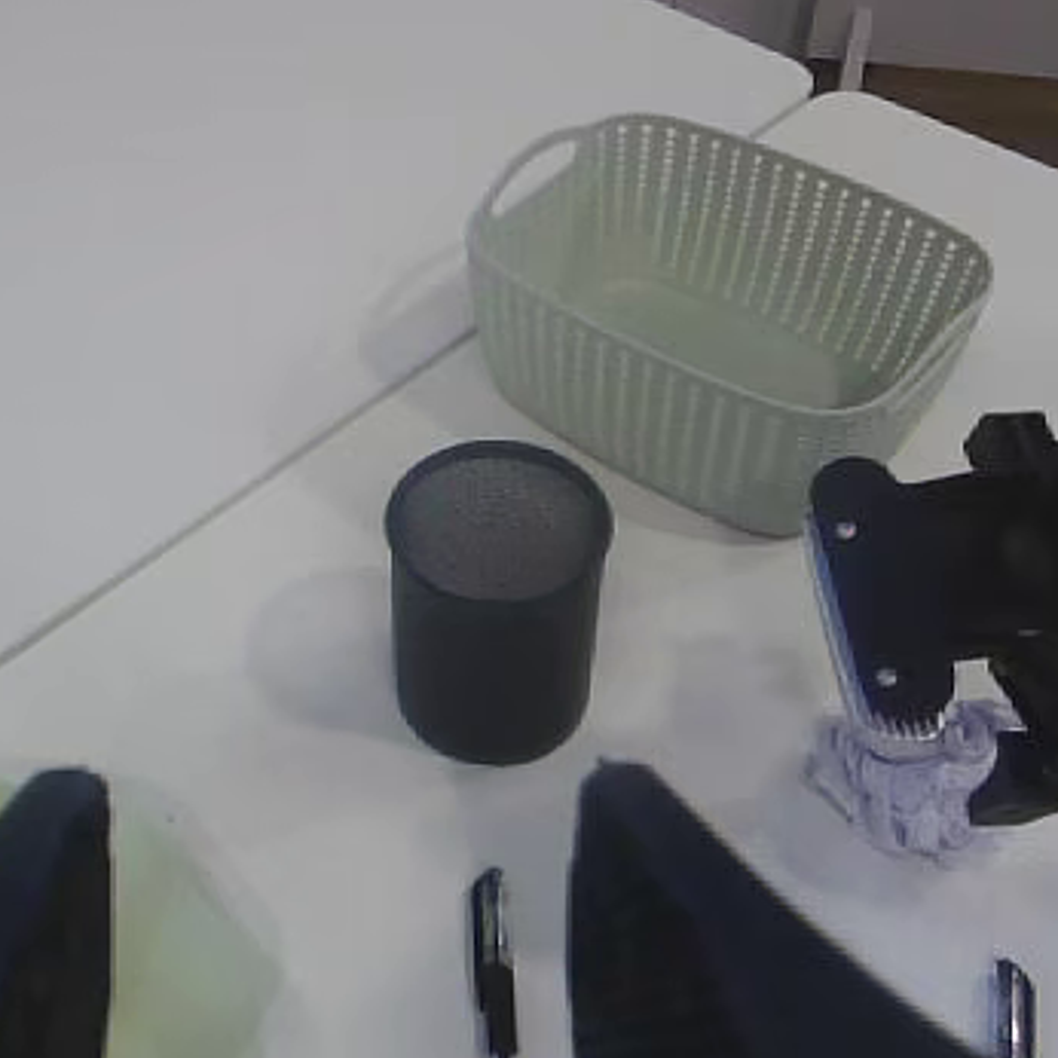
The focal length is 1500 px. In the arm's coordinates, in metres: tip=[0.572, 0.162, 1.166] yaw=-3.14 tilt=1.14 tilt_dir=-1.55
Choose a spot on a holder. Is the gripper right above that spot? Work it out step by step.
Holder: at (493, 600)
Spot straight below the gripper: below the picture
Error right in the picture ≈ 0.047 m
Error up in the picture ≈ 0.272 m
Picture right, in the arm's axes = (cos(yaw), sin(yaw)) = (cos(-3.14), sin(-3.14)) = (-1.000, -0.002)
Picture up, in the arm's axes = (-sin(yaw), cos(yaw)) = (0.002, -1.000)
Move = error right × picture right + error up × picture up = 0.047 × (-1.000, -0.002) + 0.272 × (0.002, -1.000) = (-0.046, -0.272) m
Goal = tip + move = (0.572, 0.162) + (-0.046, -0.272) = (0.526, -0.110) m
Distance to move = √((-0.046)² + (-0.272)²) = 0.276 m
Lined up (within 0.02 m)? 0.276 ≥ 0.02, so no
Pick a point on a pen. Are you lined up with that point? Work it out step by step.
Pen: at (493, 1019)
Spot straight below the gripper: below the picture
Error right in the picture ≈ 0.044 m
Error up in the picture ≈ 0.166 m
Picture right, in the arm's axes = (cos(yaw), sin(yaw)) = (cos(-3.14), sin(-3.14)) = (-1.000, -0.002)
Picture up, in the arm's axes = (-sin(yaw), cos(yaw)) = (0.002, -1.000)
Move = error right × picture right + error up × picture up = 0.044 × (-1.000, -0.002) + 0.166 × (0.002, -1.000) = (-0.044, -0.166) m
Goal = tip + move = (0.572, 0.162) + (-0.044, -0.166) = (0.528, -0.004) m
Distance to move = √((-0.044)² + (-0.166)²) = 0.172 m
Lined up (within 0.02 m)? 0.172 ≥ 0.02, so no
